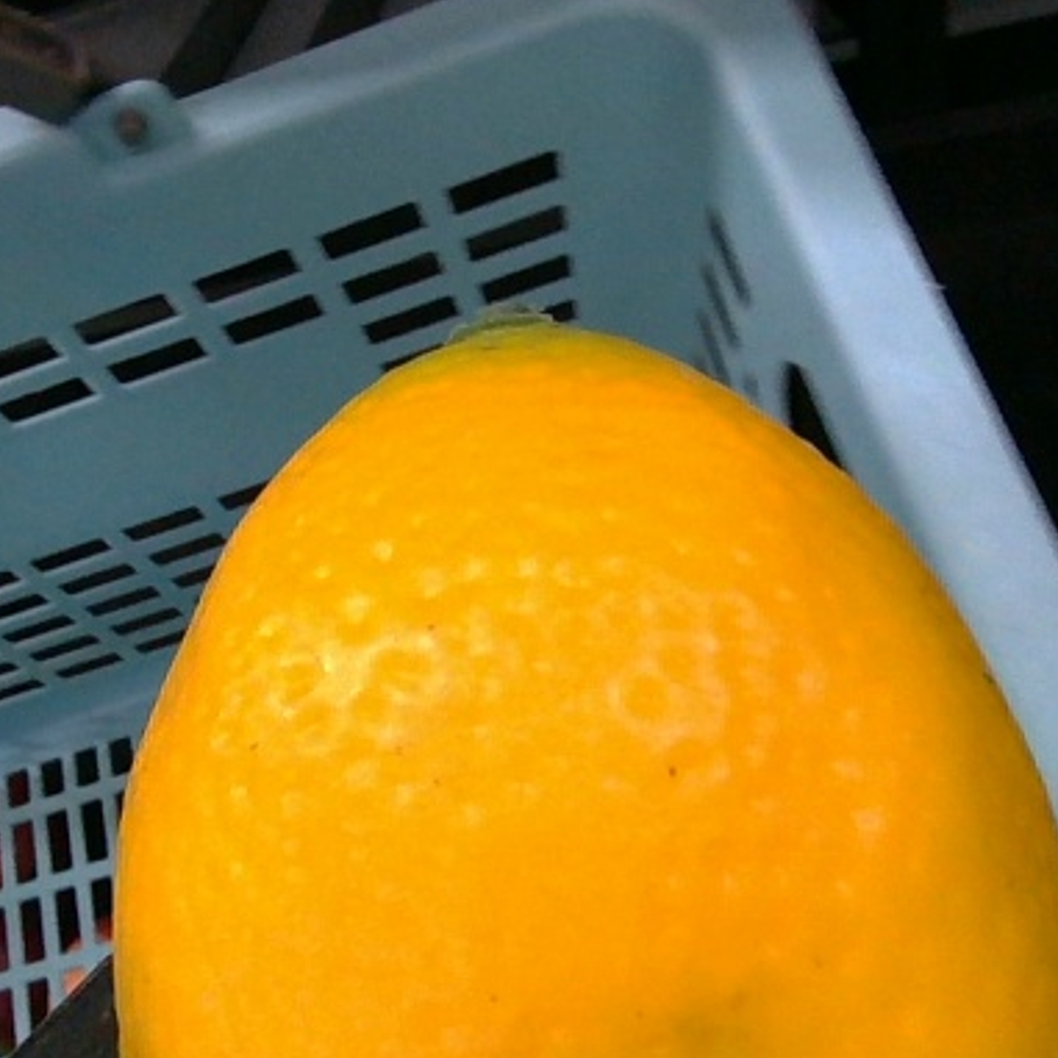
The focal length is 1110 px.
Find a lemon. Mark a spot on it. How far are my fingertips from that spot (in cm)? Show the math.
Where the fingertips would meet: at (579, 889), depth ≈ 10.0 cm
Lemon: at (603, 798), depth ≈ 5.9 cm
Forward = object depth − fingertip depth = 5.9 − 10.0 = -4.1 cm
Right of the fingertips ≈ -0.2 cm
Down from the fingertips ≈ -1.4 cm
Straight-line distance = √(forward² + right² + down²) = √((-4.1)² + (-0.2)² + (-1.4)²) = 4.3 cm
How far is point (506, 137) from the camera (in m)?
0.22
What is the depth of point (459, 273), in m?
0.26
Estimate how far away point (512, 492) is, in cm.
6.5
